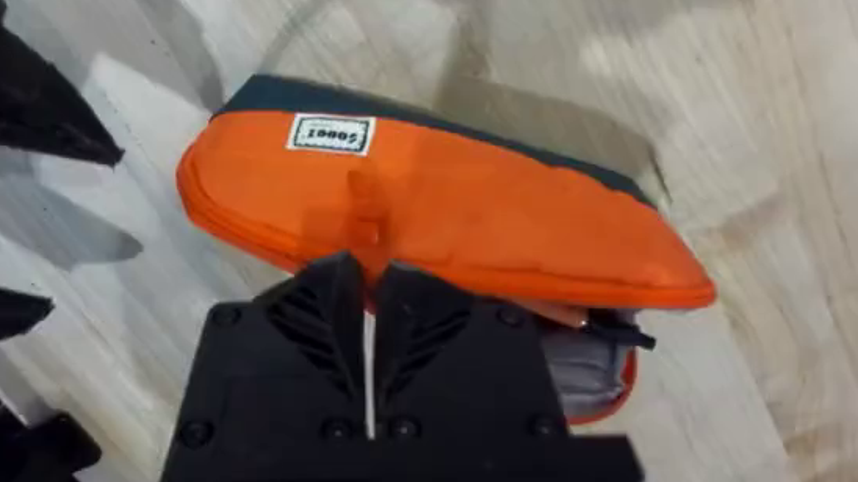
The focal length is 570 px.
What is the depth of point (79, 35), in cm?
29.4
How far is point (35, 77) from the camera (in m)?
0.182
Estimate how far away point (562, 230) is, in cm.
22.1
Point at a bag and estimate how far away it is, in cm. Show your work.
Position in the image: (436, 215)
Opposite edges: (185, 152), (697, 260)
Apparent span = √((697 − 185)² + (260 − 152)²) = 523 px
Physical span ≈ 22.1 cm
Distance = focal length × physical span ÷ apparent span = 570 × 22.1 ÷ 523 = 24.1 cm
